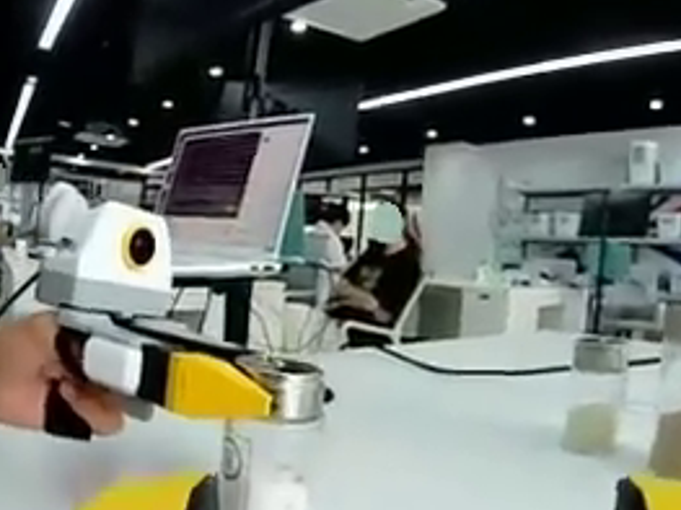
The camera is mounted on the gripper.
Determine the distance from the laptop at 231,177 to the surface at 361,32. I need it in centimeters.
About 311.8 cm.

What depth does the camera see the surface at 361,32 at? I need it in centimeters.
About 364.6 cm.

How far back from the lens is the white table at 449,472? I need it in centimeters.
About 34.4 cm.

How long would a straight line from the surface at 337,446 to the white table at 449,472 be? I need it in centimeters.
About 8.7 cm.

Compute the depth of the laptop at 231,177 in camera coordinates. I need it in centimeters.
About 89.8 cm.

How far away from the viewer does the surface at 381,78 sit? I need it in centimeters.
About 517.3 cm.

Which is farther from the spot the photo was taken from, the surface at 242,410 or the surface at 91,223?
The surface at 91,223.

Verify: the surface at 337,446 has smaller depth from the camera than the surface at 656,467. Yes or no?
No.

